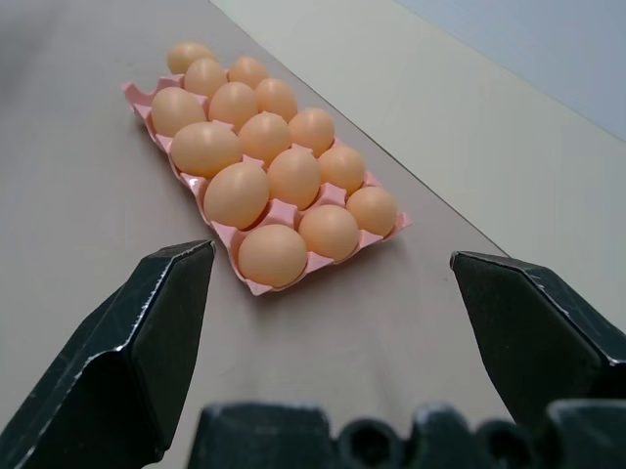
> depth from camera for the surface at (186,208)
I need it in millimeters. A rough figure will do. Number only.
292
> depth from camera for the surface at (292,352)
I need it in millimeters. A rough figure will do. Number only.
227
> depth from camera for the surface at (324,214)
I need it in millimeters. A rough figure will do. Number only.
259
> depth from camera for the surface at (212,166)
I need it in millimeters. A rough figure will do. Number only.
268
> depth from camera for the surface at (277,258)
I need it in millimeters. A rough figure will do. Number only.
228
